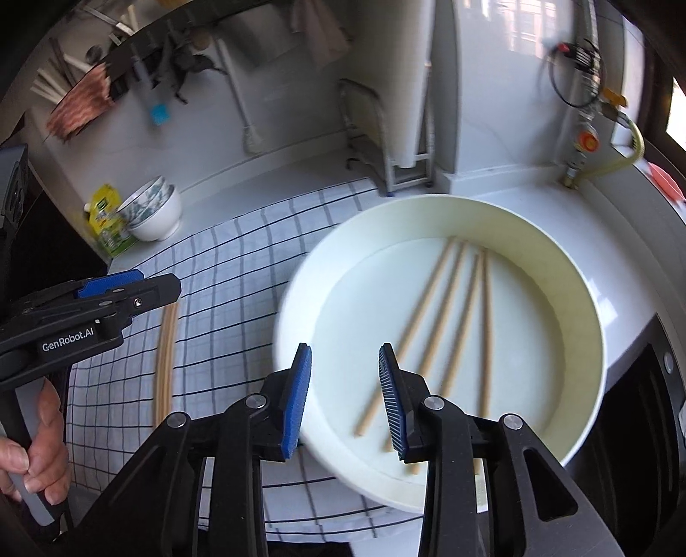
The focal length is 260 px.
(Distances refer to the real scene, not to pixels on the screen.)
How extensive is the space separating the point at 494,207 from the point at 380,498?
0.281 meters

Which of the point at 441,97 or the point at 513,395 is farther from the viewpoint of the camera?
the point at 441,97

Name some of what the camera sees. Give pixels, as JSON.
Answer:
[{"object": "white basin", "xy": [592, 309]}]

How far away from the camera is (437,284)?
0.864 ft

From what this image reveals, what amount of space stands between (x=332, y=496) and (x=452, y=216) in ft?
1.024

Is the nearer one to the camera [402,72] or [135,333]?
[402,72]

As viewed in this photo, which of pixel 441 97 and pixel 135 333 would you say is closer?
pixel 441 97

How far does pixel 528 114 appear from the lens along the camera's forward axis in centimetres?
26.2

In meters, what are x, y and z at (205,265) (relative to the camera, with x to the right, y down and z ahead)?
(-0.222, -0.043, 0.380)

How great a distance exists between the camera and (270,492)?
19.2 centimetres

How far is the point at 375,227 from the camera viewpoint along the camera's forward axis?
27.7 cm

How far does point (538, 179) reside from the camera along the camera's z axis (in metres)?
0.359

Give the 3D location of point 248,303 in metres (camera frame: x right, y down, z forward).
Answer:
(-0.123, 0.014, 0.325)

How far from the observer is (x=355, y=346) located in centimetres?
24.4

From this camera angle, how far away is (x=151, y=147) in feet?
1.252

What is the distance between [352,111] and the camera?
41.8 centimetres

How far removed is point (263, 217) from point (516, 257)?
35.6 centimetres

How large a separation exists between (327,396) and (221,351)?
0.505 feet
